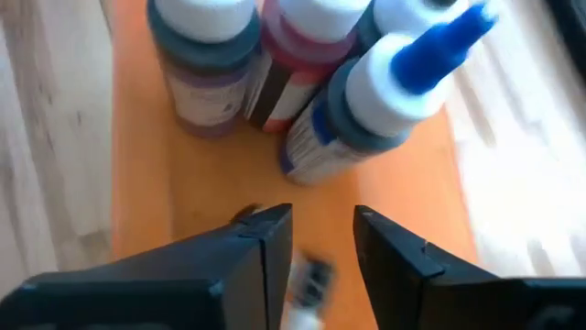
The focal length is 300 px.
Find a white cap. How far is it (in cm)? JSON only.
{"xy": [208, 21], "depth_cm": 8.7}
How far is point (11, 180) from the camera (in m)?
0.134
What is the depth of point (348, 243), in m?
0.173
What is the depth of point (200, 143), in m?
0.161
